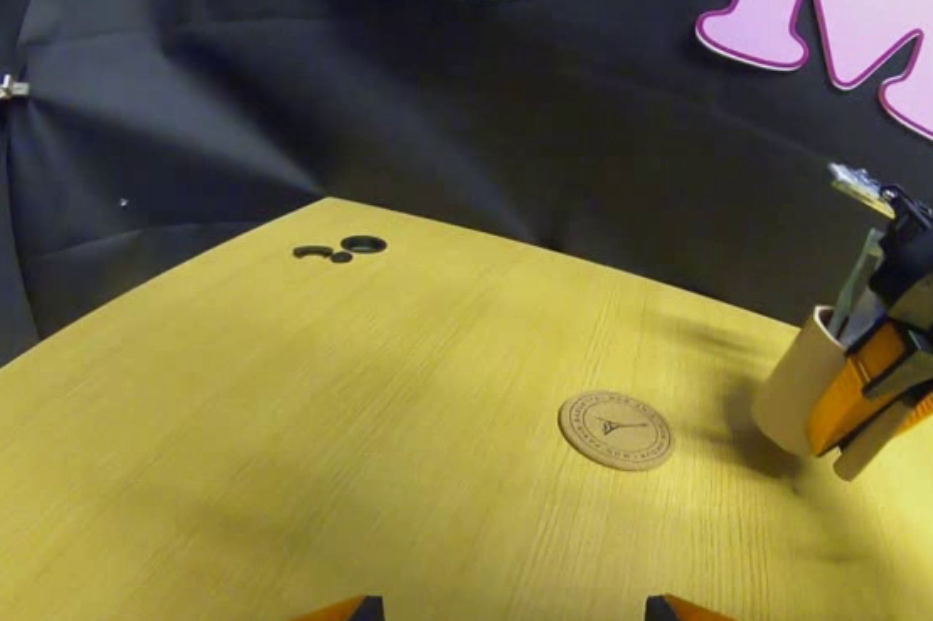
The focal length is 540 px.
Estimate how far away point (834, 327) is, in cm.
33.5
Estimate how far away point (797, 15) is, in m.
0.385
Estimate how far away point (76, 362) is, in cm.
31.4
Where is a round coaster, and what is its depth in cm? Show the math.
Pixel: (612, 423)
Edges: (559, 411), (671, 448)
Size in the image = sqrt((671 - 559)^2 + (448 - 411)^2) = 118 px
True size: about 9.0 cm
Depth = focal length * true size / size in the image = 540 * 9.0 / 118 = 41.2 cm
